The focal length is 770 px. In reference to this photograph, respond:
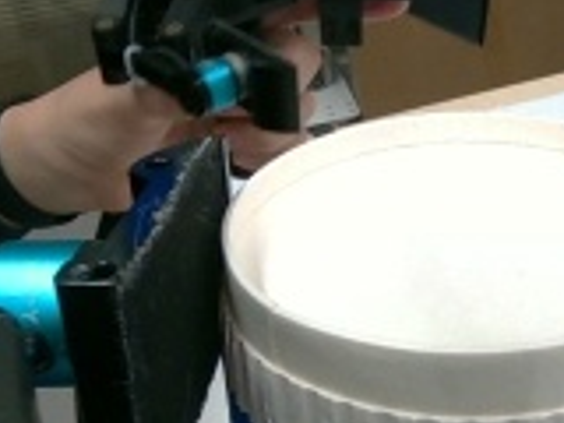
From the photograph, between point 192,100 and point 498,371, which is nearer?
point 498,371

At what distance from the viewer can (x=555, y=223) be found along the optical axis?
0.092 m

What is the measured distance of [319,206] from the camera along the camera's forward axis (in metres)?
0.102

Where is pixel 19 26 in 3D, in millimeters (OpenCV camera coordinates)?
(-790, -567, 2515)

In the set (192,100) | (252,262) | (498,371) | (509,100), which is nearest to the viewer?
(498,371)

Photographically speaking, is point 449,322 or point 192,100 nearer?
point 449,322

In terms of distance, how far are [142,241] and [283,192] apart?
0.092ft

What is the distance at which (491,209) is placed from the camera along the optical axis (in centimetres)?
9.6

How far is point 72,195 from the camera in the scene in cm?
37.9

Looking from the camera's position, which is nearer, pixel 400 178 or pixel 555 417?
pixel 555 417

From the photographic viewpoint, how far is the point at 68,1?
2.493 m

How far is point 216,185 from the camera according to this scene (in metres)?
0.106

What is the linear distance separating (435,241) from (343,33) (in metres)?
0.238

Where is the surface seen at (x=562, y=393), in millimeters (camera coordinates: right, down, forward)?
(28, 18, 73)

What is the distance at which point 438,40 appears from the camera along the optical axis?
2.025 meters

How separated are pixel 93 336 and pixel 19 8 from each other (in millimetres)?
2605

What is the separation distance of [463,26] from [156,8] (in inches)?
4.43

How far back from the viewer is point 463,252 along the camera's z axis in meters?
0.088

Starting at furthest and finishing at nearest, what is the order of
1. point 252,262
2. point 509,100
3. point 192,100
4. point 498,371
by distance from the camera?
point 509,100 → point 192,100 → point 252,262 → point 498,371

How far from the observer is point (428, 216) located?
0.313ft

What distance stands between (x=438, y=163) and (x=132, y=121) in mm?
246

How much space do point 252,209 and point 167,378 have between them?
0.025 metres

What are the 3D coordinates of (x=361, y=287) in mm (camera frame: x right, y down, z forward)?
(9, 8, 85)
